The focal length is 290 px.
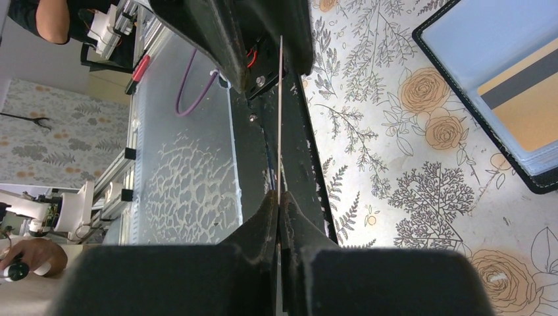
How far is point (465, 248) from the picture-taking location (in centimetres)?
19.2

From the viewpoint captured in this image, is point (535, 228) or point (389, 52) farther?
point (389, 52)

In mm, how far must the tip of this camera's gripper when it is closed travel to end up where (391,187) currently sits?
127

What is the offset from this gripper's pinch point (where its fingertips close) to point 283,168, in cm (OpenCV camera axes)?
(0.3, -1.0, 18.0)

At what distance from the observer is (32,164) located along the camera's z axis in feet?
5.363

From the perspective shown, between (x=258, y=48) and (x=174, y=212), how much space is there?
30.4cm

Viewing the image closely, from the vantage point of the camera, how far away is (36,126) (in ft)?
5.690

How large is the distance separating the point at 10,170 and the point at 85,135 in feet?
1.449

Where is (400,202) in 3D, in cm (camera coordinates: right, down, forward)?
(9.6, 3.3, 22.9)

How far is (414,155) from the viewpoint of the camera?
0.228m

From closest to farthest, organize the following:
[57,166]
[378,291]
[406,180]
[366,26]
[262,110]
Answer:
[378,291] < [406,180] < [366,26] < [262,110] < [57,166]

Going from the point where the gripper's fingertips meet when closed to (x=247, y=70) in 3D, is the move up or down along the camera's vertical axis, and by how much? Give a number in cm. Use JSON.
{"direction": "up", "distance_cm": 5.5}

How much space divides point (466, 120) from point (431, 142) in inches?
1.09

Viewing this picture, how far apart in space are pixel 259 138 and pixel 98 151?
1.943 meters

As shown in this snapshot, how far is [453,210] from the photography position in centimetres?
20.1

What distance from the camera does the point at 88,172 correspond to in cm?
180.0

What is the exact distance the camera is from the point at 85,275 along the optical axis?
1.25 inches

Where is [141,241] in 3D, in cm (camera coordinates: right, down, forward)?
(-28.3, 16.1, 56.9)

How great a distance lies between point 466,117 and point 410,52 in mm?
77

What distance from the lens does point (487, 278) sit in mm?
181

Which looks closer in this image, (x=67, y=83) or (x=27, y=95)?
(x=27, y=95)

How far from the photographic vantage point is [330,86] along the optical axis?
0.304 m

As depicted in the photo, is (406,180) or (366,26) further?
(366,26)

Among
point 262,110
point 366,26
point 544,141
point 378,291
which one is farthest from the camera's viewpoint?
point 262,110

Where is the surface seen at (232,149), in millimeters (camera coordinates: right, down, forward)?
(-70, -17, 404)

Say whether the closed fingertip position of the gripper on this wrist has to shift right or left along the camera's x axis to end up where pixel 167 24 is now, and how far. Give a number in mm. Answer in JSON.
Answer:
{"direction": "left", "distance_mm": 56}
